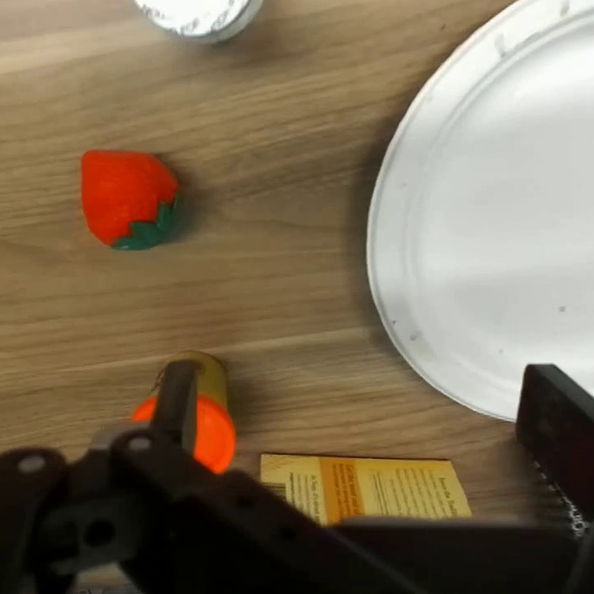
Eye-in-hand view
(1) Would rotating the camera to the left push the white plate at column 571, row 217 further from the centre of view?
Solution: yes
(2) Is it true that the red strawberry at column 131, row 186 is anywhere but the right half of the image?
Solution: yes
